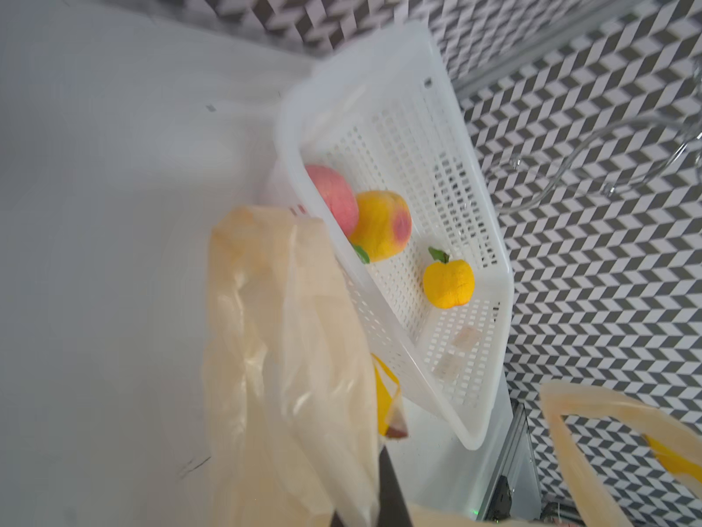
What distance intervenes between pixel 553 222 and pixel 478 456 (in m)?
0.444

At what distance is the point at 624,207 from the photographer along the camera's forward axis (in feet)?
1.684

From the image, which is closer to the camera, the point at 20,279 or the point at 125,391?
the point at 20,279

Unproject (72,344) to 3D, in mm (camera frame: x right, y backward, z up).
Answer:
(-161, -167, -44)

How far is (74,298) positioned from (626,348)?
0.798 metres

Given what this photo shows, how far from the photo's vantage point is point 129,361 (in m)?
0.184

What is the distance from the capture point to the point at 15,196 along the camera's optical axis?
6.38 inches

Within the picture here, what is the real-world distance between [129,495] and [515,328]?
712mm

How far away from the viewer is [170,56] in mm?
235

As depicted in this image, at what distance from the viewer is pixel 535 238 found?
23.79 inches

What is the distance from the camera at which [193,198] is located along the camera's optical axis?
22.9cm

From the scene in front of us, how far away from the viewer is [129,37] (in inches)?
8.55

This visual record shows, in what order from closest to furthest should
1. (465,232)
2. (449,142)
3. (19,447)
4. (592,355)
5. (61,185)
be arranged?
(19,447)
(61,185)
(449,142)
(465,232)
(592,355)

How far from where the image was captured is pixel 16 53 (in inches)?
6.80

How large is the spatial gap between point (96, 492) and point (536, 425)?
0.827 metres

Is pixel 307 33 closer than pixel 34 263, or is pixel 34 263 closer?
pixel 34 263

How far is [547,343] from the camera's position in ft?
2.091

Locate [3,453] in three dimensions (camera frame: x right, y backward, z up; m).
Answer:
(-0.175, -0.143, -0.089)

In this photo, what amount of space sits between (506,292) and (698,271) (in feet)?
1.110

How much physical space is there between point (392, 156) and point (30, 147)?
355 mm

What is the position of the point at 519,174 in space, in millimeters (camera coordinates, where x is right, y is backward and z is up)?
(334, -597, 164)

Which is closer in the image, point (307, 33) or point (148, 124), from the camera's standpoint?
point (148, 124)

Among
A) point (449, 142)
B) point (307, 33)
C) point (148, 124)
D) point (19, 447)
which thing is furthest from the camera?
point (449, 142)
